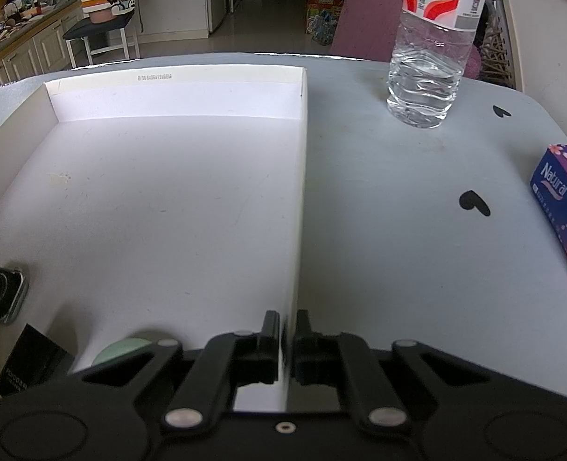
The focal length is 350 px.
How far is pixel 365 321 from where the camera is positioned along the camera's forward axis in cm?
18.2

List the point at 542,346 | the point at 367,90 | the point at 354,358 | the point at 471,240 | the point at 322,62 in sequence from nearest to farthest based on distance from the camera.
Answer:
the point at 354,358 → the point at 542,346 → the point at 471,240 → the point at 367,90 → the point at 322,62

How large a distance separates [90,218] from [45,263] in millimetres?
47

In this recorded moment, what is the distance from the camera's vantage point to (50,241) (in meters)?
0.209

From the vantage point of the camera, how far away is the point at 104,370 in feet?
0.223

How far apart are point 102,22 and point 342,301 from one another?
7.260 feet

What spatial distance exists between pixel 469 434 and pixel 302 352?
52mm

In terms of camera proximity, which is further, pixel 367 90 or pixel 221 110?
pixel 367 90

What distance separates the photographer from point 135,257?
0.203 m

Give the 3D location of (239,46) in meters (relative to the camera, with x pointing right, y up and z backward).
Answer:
(-0.318, 1.316, -2.234)

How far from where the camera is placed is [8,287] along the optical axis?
17.0 cm

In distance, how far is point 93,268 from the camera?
196 millimetres

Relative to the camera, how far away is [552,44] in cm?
33.4

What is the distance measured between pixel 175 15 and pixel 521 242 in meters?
2.784

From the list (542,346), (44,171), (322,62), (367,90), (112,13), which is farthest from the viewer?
(112,13)

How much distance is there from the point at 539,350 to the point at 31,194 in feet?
1.300

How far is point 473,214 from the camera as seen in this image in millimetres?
235

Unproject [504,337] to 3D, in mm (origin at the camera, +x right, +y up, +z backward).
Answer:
(132, -64, -172)

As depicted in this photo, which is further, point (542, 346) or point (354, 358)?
point (542, 346)

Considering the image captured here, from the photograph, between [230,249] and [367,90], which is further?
[367,90]

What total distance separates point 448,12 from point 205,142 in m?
0.223

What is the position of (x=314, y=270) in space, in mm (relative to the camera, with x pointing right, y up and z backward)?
(18, -23, -202)

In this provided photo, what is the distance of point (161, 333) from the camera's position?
0.172 meters
